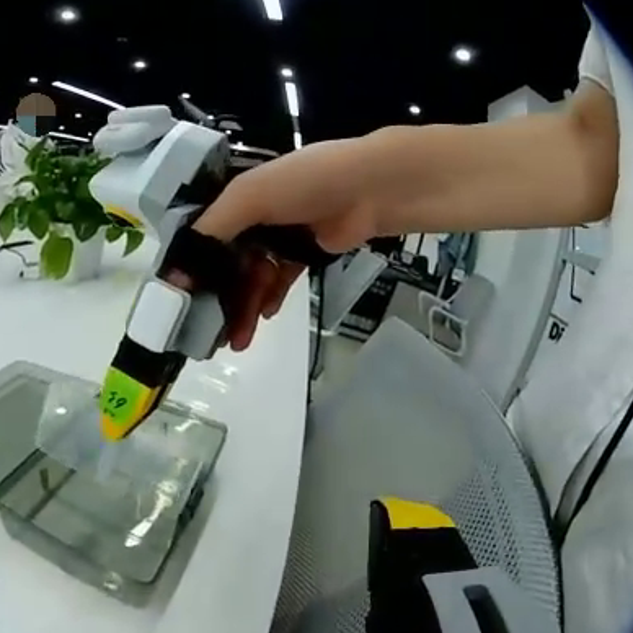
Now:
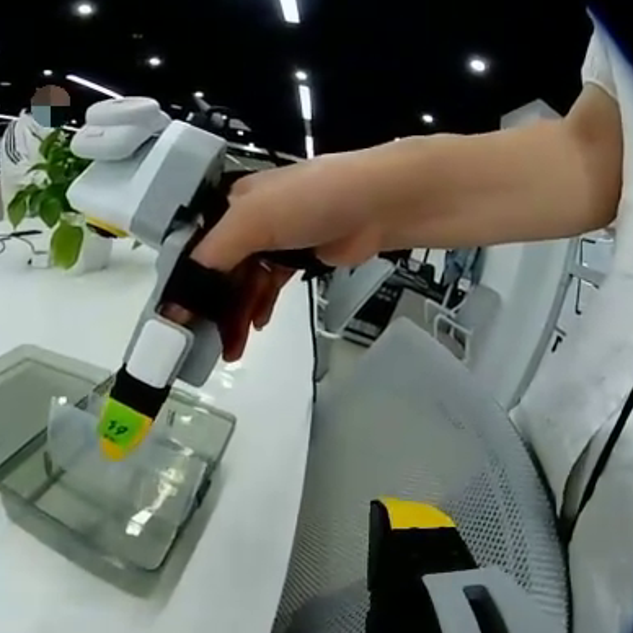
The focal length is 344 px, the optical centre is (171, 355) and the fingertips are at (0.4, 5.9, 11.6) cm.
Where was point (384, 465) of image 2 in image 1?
[378, 468]
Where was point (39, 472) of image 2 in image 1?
[37, 488]
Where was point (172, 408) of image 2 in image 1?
[164, 419]
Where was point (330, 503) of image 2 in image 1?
[324, 508]
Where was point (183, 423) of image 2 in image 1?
[177, 433]
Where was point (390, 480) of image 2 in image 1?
[385, 483]
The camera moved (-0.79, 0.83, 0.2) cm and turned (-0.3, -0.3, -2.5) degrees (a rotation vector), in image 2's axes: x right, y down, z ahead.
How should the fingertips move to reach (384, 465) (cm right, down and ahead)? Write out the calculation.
In image 1: (378, 468)
Lens distortion: too large to triangulate
Depth by eye ≈ 23.8 cm
Right of the camera ≈ 17.8 cm
Down from the camera ≈ 9.3 cm
Offset = (right, down, depth) - fingertips = (17.8, 9.3, 23.8) - (0.4, 5.9, 11.6) = (17.4, 3.4, 12.2) cm
Between the fingers? no
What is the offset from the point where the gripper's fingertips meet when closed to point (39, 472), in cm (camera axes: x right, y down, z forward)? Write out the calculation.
In image 1: (37, 488)
Lens distortion: too large to triangulate
Depth by eye ≈ 22.8 cm
Right of the camera ≈ -9.6 cm
Down from the camera ≈ 8.6 cm
Offset = (right, down, depth) - fingertips = (-9.6, 8.6, 22.8) - (0.4, 5.9, 11.6) = (-10.0, 2.7, 11.2) cm
Between the fingers? no
